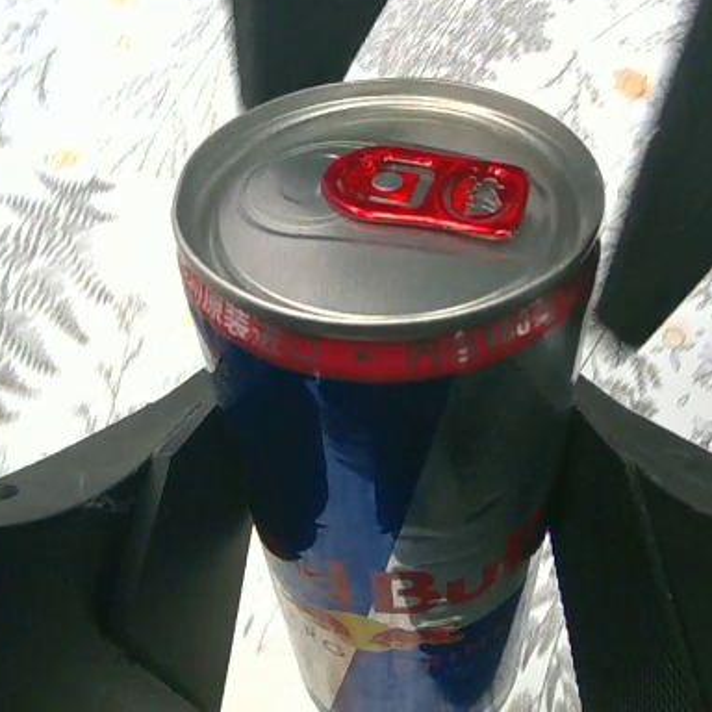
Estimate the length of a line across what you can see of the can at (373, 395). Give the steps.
Actual size ≈ 4.4 cm
Edges: (217, 395), (570, 395)
Size in the image = 570 - 217 = 353 px
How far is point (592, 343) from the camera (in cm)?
31.8
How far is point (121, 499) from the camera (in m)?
0.077
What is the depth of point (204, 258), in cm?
7.8
